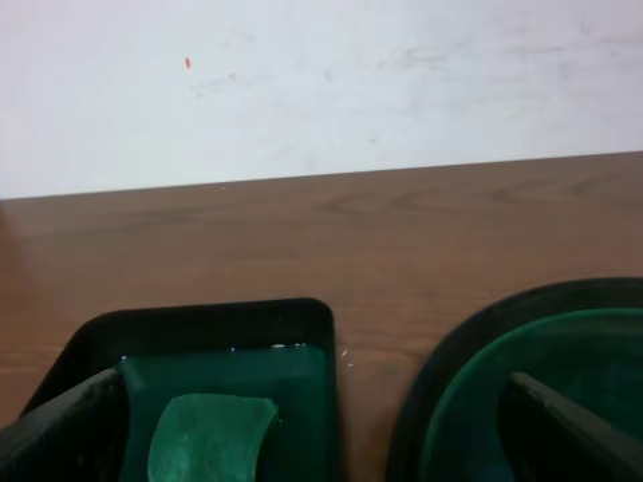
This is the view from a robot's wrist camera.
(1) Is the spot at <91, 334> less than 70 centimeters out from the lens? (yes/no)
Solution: yes
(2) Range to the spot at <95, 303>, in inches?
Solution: It's 16.1 inches away.
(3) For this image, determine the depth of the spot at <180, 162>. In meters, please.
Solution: 0.604 meters or so.
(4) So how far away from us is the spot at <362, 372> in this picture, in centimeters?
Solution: Its depth is about 30.7 centimeters.
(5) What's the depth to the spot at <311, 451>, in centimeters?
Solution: Close to 25.8 centimeters.
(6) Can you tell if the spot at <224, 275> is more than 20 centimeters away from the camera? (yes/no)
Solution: yes
